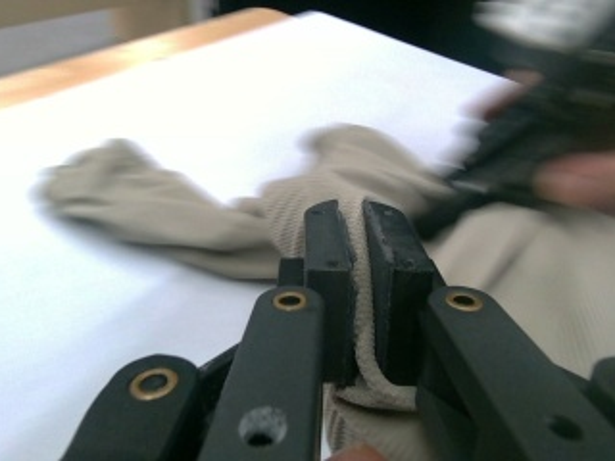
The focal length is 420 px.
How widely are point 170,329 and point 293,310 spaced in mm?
160

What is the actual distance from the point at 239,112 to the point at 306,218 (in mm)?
299

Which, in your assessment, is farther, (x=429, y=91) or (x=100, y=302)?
(x=429, y=91)

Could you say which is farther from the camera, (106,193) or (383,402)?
(106,193)

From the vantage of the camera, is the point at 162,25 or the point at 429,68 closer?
the point at 429,68

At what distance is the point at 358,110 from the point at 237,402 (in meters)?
0.39

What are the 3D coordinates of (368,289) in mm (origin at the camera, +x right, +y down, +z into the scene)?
(13, 13, 93)

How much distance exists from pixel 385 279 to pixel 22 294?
8.39 inches

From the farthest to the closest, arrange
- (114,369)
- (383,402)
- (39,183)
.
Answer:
1. (39,183)
2. (114,369)
3. (383,402)

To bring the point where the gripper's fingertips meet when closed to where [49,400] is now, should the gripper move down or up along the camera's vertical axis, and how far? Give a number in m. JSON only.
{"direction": "down", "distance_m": 0.068}

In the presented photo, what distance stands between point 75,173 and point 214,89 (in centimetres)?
17.3

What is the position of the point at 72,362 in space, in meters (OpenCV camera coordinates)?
(-0.110, 0.061, 0.192)

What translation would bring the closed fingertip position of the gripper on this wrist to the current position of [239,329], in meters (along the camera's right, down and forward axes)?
(-0.046, 0.045, 0.104)

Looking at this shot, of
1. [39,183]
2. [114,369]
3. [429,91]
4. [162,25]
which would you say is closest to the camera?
[114,369]

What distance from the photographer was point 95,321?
0.21 m

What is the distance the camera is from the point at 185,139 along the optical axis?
0.34m

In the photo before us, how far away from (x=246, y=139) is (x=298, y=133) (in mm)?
47

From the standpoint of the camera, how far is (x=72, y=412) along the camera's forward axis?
0.581 feet

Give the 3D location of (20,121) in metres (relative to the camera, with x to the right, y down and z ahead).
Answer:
(-0.228, -0.086, 0.326)

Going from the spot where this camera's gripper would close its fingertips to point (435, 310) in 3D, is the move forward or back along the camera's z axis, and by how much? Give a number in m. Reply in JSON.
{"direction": "back", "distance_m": 0.042}

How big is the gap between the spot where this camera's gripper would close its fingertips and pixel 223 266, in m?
0.14

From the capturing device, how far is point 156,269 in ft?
0.78

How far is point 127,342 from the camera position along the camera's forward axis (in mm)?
203

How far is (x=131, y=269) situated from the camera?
23.5cm

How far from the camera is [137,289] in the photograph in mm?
226

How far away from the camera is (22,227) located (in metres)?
0.25

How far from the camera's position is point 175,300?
0.735 feet
